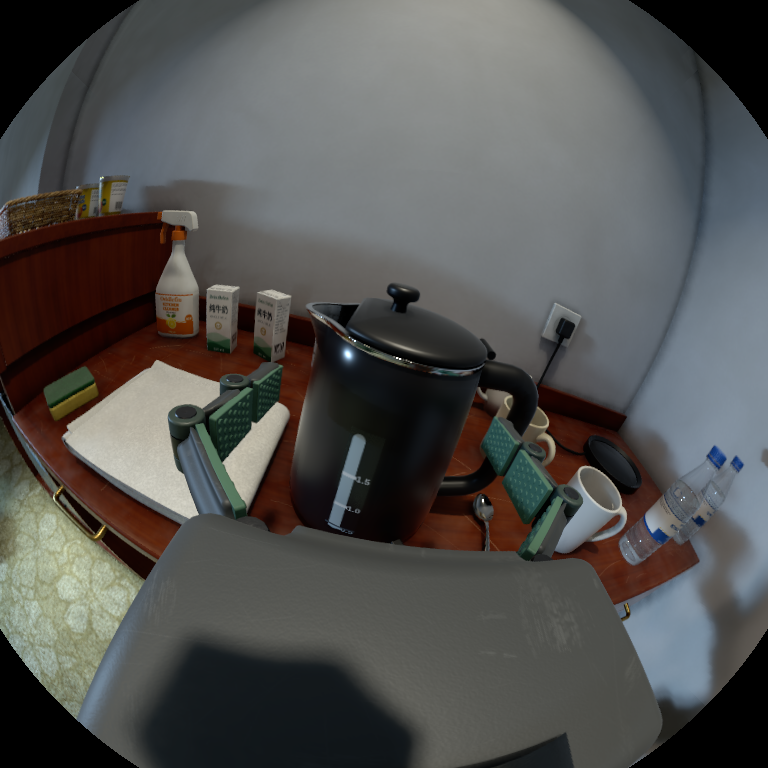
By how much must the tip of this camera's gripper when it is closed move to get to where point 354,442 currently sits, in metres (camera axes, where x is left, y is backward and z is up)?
(0.022, -0.004, -0.022)

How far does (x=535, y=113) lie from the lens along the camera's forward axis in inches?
11.85

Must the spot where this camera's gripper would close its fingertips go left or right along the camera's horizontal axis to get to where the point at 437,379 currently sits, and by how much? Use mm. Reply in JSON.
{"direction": "right", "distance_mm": 28}

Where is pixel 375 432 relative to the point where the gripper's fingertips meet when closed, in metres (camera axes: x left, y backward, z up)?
(0.008, 0.002, -0.014)

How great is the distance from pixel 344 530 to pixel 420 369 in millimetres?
154

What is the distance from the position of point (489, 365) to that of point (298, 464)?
7.08 inches

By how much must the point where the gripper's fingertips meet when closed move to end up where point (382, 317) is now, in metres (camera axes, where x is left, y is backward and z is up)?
(0.004, -0.002, 0.058)

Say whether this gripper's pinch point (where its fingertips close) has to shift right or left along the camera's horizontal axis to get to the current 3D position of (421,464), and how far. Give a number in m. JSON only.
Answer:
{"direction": "right", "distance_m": 0.023}

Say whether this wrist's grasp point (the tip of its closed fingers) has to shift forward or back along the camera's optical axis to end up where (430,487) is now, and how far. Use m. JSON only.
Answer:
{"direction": "forward", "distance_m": 0.038}

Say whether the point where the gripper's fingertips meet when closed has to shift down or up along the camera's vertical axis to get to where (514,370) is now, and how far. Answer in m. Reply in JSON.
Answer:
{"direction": "up", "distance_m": 0.027}

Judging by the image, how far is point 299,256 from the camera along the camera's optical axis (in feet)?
1.655

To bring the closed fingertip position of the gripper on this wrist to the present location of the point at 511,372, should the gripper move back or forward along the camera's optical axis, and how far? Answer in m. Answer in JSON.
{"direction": "forward", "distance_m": 0.034}

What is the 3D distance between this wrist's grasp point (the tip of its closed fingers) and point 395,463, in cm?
3.8

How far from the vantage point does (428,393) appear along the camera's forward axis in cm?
15.8

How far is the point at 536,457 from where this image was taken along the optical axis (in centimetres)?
13.0

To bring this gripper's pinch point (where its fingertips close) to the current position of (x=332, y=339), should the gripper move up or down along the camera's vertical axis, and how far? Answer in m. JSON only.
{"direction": "up", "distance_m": 0.044}

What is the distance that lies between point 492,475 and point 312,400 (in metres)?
0.193

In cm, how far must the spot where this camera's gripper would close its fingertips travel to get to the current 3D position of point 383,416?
0.8

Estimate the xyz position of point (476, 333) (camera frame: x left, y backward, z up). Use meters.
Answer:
(-0.198, -0.558, 0.108)

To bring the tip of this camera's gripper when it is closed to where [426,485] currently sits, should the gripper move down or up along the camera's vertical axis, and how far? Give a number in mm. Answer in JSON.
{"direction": "down", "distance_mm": 63}
